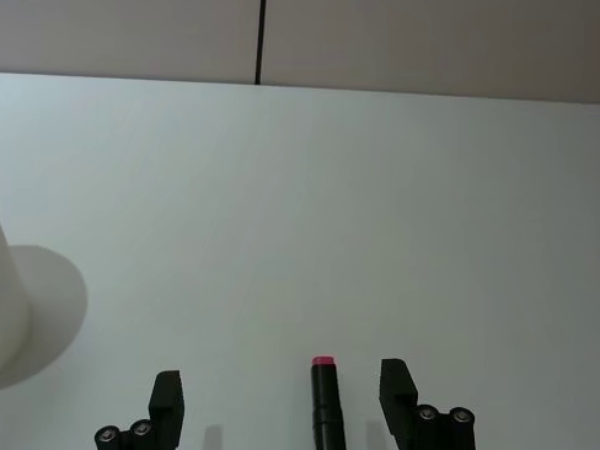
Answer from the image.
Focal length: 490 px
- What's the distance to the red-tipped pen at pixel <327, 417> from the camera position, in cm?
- 25.1 centimetres.
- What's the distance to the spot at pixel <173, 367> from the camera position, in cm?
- 27.2 centimetres.
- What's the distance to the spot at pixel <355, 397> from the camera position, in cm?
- 27.9 centimetres.
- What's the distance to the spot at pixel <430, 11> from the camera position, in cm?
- 38.5 centimetres.
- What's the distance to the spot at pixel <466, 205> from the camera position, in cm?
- 37.7 centimetres.
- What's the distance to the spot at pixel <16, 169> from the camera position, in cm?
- 33.9 centimetres.
